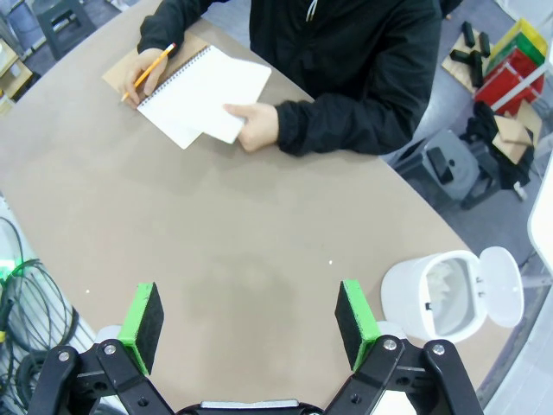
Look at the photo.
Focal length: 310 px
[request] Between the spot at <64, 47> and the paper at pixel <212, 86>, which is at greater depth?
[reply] The spot at <64, 47>.
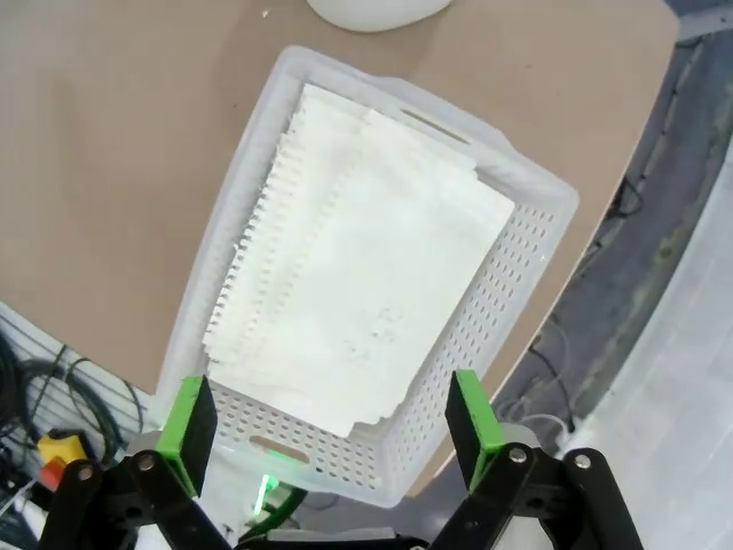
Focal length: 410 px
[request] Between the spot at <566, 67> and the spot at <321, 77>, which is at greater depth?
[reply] The spot at <566, 67>.
